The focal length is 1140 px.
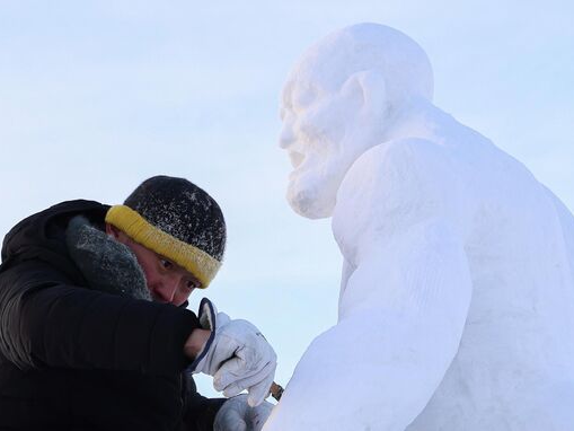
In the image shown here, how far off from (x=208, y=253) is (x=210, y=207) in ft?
0.45

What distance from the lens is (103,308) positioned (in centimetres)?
269

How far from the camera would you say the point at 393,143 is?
3224 millimetres

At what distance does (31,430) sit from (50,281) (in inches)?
15.9

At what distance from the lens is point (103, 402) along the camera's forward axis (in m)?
3.07

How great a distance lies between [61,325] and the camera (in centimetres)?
270

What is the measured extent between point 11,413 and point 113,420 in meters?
0.27

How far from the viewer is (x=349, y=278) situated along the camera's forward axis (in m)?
3.45

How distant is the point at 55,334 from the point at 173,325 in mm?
303

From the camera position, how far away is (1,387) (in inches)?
118

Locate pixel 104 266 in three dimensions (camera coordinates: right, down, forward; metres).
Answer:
(-0.49, 0.14, 3.07)

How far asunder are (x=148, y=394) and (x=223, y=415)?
1.71 feet

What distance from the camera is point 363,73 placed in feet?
12.0

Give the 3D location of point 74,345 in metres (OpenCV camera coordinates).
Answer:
(-0.50, 0.31, 2.71)

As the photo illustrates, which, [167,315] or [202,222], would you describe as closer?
[167,315]

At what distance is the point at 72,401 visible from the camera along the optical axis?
9.91 ft

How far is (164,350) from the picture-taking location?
8.59ft

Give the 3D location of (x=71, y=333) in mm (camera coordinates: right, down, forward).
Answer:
(-508, 278, 2695)

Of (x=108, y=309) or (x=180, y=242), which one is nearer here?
(x=108, y=309)

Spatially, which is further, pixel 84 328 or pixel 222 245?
pixel 222 245

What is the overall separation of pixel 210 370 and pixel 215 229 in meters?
0.79
